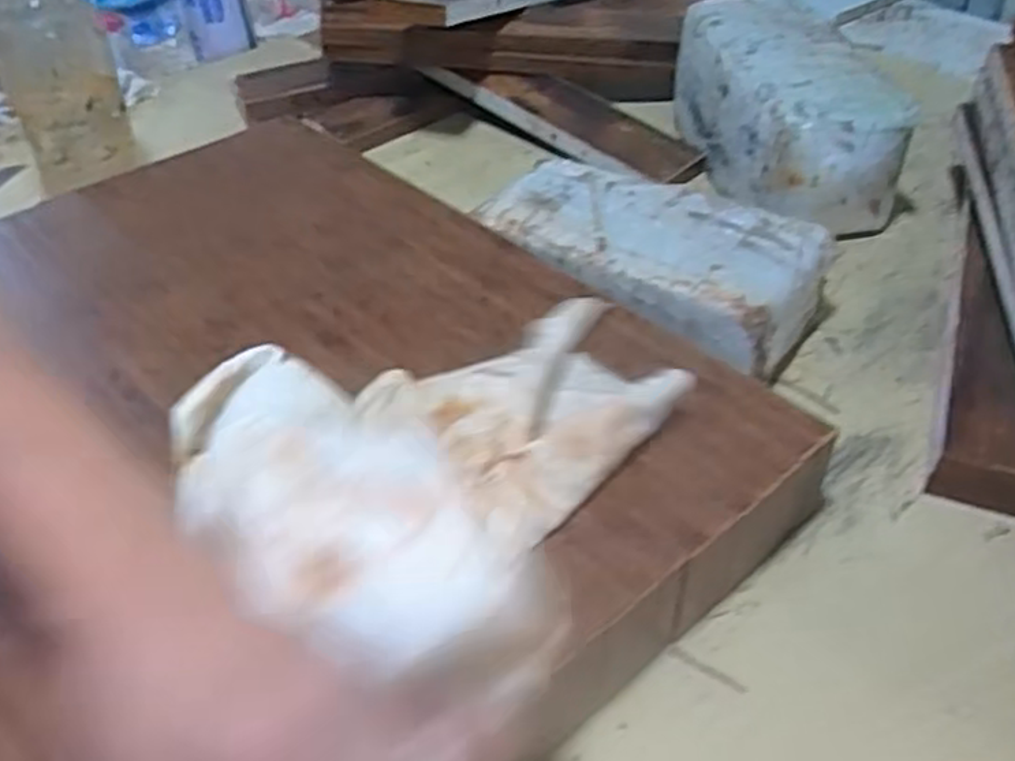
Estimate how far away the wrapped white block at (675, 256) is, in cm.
56.8
